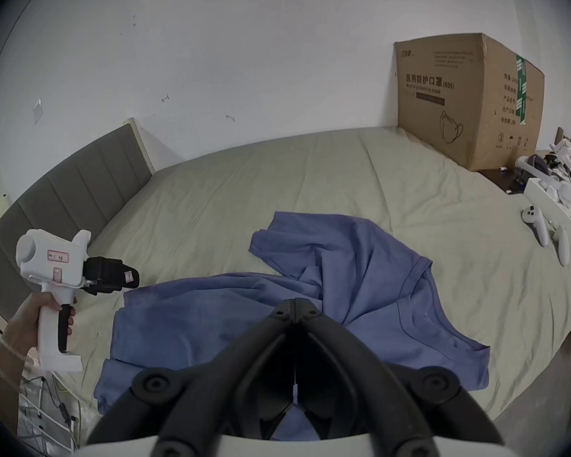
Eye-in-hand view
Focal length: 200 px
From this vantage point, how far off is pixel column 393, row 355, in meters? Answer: The depth is 0.189 meters.
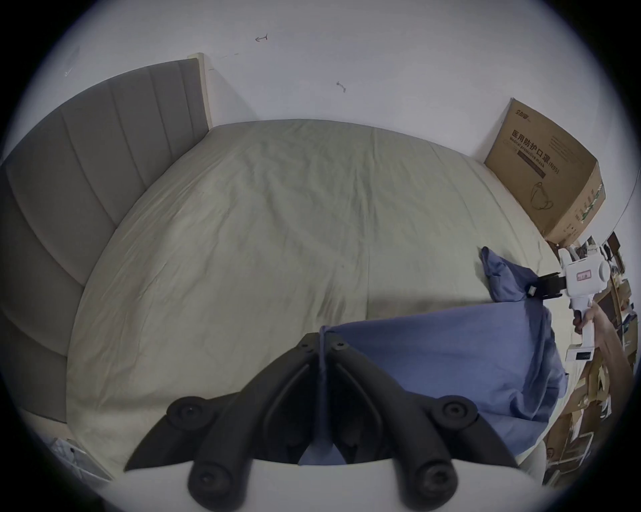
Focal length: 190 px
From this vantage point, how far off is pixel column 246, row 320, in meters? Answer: The depth is 0.202 meters.
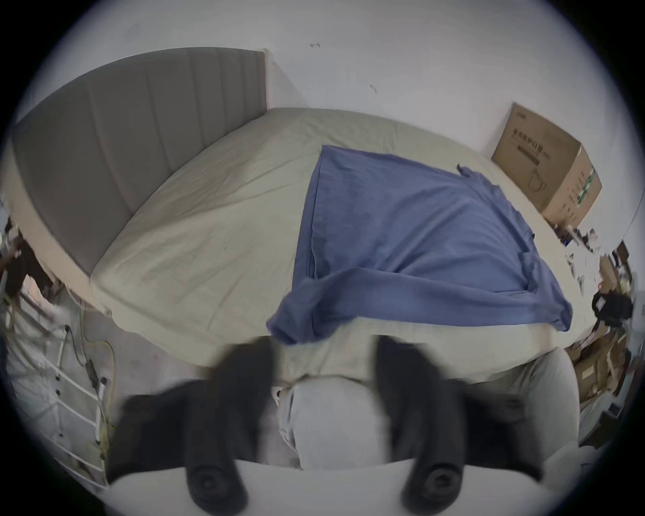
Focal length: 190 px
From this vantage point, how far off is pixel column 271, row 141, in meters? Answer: The depth is 0.461 meters.
